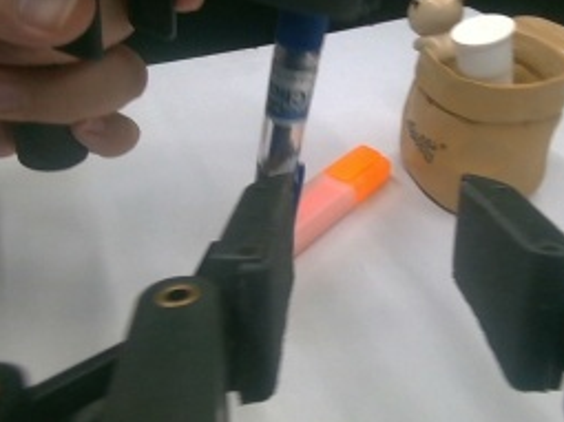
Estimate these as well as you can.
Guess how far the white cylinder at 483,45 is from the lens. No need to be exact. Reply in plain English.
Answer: Roughly 0.20 metres from the viewpoint.
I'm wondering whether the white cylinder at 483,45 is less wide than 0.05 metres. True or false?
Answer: True
